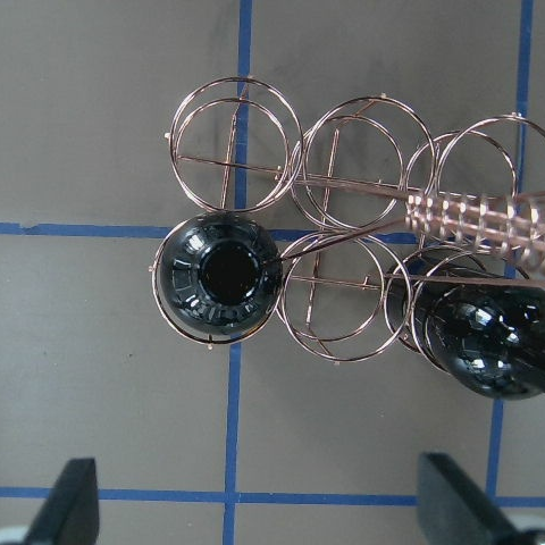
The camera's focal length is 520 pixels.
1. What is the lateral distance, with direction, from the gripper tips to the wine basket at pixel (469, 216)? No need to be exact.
About 2 inches right, I think.
